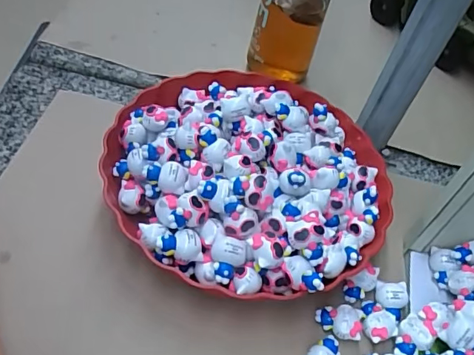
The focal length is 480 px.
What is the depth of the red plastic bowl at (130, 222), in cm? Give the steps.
Endpoints: (101, 187), (393, 187)
Physical size ≈ 24.9 cm
Size in the image = 393 − 101 = 292 px
Distance from the camera = focal length × physical size ÷ size in the image = 480 × 24.9 ÷ 292 = 40.9 cm
